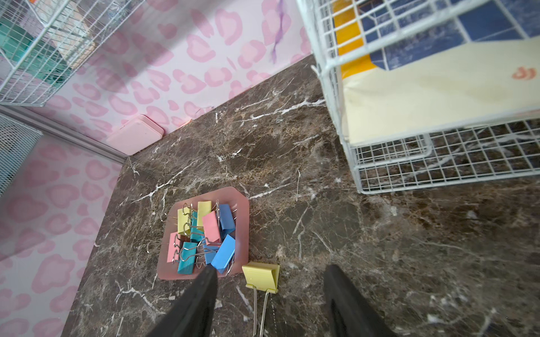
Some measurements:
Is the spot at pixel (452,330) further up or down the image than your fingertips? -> down
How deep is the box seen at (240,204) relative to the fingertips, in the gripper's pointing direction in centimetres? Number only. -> 19.9
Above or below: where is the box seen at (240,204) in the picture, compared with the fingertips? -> above
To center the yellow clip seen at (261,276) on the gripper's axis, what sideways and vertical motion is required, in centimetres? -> 1.1 left, 15.7 down
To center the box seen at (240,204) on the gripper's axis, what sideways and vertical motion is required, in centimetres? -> 4.8 left, 10.5 down
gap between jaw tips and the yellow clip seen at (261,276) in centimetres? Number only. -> 19.3
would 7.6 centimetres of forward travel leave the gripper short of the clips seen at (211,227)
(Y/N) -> Y
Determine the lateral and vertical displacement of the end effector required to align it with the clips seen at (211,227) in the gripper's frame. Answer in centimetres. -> 9.7 left, 13.8 down
